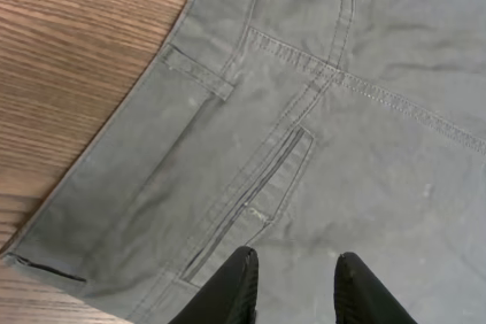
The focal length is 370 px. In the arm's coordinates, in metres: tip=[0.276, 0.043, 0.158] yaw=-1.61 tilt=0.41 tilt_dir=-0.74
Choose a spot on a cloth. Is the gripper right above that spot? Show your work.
Cloth: at (424, 76)
Going straight down, the gripper lands at: (229, 148)
Gap right in the picture ≈ 0.148 m
Gap up in the picture ≈ 0.051 m
Picture right, in the arm's axes = (cos(yaw), sin(yaw)) = (cos(-1.61), sin(-1.61)) = (-0.039, -0.999)
Picture up, in the arm's axes = (-sin(yaw), cos(yaw)) = (0.999, -0.039)
Move = gap right · picture right + gap up · picture up = 0.148 · (-0.039, -0.999) + 0.051 · (0.999, -0.039) = (0.045, -0.150) m
Target = tip + move = (0.276, 0.043) + (0.045, -0.150) = (0.321, -0.107) m
Distance to move = √(0.045² + (-0.150)²) = 0.157 m
Lined up (within 0.02 m)? 0.157 ≥ 0.02, so no
